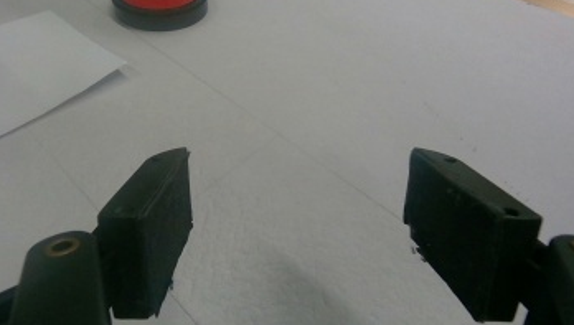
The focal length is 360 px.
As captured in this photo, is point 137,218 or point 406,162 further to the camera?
point 406,162

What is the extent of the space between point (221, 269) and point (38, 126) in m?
0.123

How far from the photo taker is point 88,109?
0.187 metres

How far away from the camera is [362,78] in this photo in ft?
0.760

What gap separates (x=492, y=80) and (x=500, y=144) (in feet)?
0.211

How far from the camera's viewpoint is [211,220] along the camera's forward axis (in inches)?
6.04

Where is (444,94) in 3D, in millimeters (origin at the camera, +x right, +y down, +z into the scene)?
(99, -43, 230)

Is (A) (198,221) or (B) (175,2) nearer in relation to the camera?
(A) (198,221)

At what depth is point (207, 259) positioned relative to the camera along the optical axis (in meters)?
0.142

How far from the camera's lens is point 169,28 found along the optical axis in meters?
0.242

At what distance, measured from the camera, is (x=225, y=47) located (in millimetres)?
238

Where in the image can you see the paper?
[7,80]

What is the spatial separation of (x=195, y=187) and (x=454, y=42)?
22.5 centimetres

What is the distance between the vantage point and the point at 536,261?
69mm

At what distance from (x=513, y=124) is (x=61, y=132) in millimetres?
252

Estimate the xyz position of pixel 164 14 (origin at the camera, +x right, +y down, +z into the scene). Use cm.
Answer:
(-8.4, -10.1, 23.7)

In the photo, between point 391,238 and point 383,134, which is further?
point 383,134

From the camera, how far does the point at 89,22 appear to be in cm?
24.1
